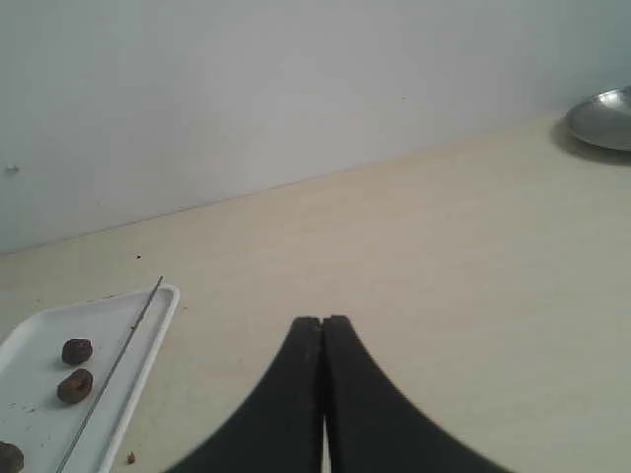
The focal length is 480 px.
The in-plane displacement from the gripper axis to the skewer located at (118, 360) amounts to 175 mm left and 203 mm down.
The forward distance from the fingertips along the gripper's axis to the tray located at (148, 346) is 281 mm.
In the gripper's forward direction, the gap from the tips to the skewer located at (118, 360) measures 272 mm.
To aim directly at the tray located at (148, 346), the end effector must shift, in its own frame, down.
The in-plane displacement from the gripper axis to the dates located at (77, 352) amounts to 214 mm left and 199 mm down.
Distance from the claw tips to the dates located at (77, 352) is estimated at 403 mm.
